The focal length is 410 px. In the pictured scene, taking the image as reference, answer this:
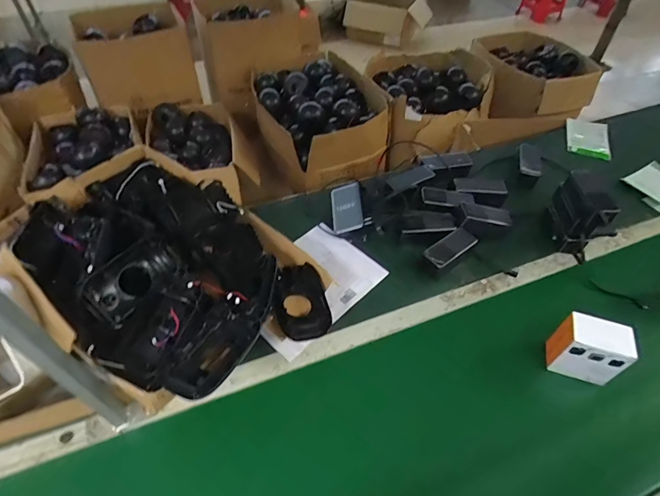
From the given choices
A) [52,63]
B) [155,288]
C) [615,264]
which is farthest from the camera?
[52,63]

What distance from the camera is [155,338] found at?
0.630m

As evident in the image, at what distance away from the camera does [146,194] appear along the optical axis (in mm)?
805

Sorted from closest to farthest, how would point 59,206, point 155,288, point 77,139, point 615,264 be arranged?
point 155,288 < point 59,206 < point 615,264 < point 77,139

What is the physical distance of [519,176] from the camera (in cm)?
106.1

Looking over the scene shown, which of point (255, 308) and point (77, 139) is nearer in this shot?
point (255, 308)

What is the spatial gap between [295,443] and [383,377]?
0.650 ft

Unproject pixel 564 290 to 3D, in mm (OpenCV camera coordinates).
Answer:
(500, 90, 863)

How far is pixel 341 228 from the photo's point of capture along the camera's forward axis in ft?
3.090

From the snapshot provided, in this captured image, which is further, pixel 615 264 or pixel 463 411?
pixel 615 264

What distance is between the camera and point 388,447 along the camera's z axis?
2.341ft

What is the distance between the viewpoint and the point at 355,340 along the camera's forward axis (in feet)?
2.585

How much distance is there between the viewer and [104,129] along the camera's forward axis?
1.653m

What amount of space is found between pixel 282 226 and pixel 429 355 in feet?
1.498

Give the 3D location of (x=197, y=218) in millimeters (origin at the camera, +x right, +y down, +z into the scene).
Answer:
(-258, -58, 789)

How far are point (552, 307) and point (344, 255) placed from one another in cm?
44.8

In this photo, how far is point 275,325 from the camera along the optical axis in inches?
27.40

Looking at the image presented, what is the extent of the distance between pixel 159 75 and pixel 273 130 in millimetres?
734

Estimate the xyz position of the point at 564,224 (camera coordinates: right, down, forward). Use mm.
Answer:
(521, -52, 901)

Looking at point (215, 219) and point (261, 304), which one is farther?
point (215, 219)

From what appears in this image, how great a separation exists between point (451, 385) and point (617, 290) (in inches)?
17.34

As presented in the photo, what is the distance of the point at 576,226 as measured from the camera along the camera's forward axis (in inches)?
34.86

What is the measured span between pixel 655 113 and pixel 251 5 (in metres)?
1.868
